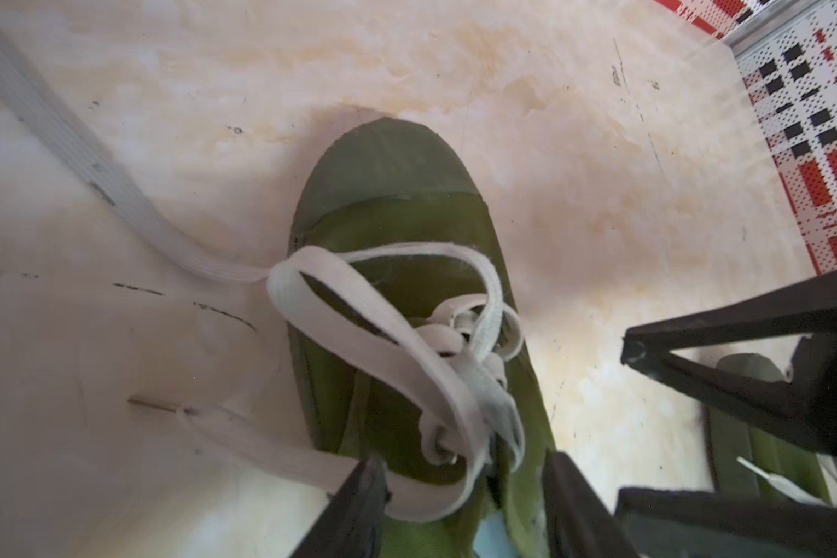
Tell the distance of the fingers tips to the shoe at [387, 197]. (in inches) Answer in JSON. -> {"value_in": 3.8}
